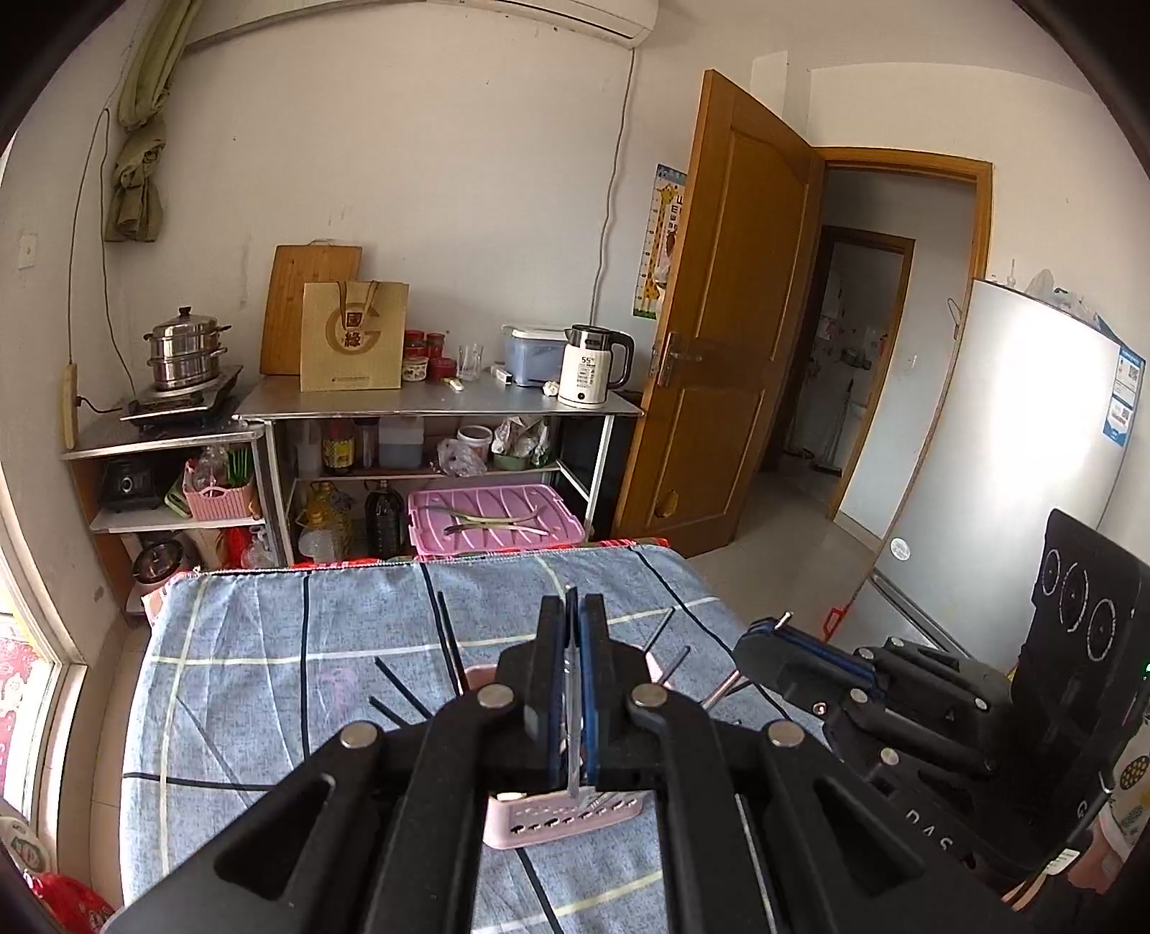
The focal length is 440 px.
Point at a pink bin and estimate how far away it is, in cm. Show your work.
Location: (429, 516)
Opposite edges: (410, 525), (570, 512)
Size in the image = √((570 - 410)² + (525 - 512)²) = 161 px
Physical size ≈ 53.3 cm
Depth = focal length × physical size / size in the image = 440 × 53.3 / 161 = 145.7 cm
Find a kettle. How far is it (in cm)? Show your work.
Location: (584, 381)
Opposite edges: (592, 407), (601, 327)
Size in the image = √((601 - 592)² + (407 - 327)²) = 81 px
Physical size ≈ 23.7 cm
Depth = focal length × physical size / size in the image = 440 × 23.7 / 81 = 128.7 cm
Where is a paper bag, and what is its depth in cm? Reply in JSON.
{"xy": [353, 322], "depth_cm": 106.3}
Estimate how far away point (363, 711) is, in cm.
36.0
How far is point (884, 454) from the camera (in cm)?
229.3
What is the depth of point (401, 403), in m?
1.126
